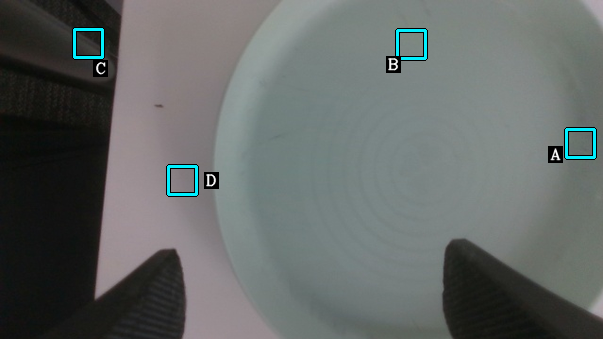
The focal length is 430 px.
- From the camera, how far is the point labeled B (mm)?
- approximately 191 mm
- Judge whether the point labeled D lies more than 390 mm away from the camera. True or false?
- false
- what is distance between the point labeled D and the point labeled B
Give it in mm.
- approximately 117 mm
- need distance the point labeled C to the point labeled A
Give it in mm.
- approximately 220 mm
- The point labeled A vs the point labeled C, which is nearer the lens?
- the point labeled C
